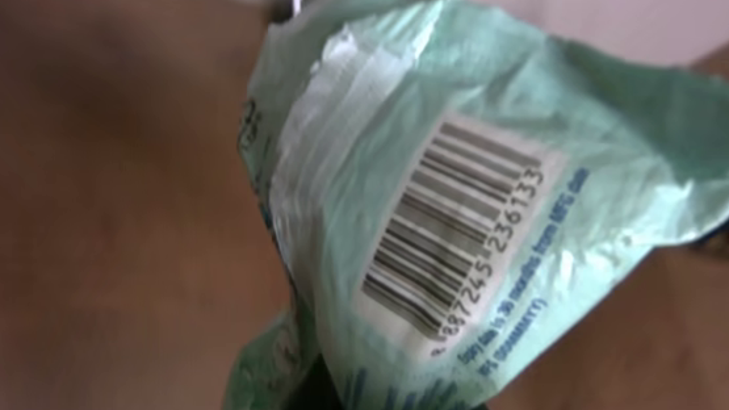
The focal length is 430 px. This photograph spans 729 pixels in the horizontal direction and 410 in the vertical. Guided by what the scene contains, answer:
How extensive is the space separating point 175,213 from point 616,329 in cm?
69.4

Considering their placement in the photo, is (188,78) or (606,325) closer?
(188,78)

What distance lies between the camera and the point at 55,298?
1.009ft

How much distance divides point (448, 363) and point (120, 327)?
0.33m

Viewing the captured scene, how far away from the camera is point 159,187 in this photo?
0.37 metres

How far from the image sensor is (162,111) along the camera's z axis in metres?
0.40

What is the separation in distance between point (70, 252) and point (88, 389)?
0.327 feet

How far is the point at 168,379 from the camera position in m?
0.33

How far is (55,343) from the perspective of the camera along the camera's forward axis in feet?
0.98

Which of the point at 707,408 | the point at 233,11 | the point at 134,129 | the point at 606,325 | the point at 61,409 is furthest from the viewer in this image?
the point at 707,408

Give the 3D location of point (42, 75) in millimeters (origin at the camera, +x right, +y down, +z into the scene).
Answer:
(-260, -105, 351)

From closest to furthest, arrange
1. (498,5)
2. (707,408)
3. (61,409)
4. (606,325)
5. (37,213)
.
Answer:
1. (61,409)
2. (37,213)
3. (498,5)
4. (606,325)
5. (707,408)

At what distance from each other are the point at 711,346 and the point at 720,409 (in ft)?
0.38

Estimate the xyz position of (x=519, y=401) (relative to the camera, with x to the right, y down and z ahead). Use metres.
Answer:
(0.194, 0.246, 0.521)

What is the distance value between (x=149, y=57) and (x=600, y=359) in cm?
72.1

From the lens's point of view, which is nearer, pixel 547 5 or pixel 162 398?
pixel 162 398

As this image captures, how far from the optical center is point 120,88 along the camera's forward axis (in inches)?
15.00

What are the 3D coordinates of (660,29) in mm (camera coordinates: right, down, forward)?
(487, -289, 686)

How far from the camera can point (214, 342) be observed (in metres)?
0.36

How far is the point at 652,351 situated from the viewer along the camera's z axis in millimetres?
731

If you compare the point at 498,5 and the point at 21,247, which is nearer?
the point at 21,247

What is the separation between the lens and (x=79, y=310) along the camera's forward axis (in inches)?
12.31

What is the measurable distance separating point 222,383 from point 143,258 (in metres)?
0.12
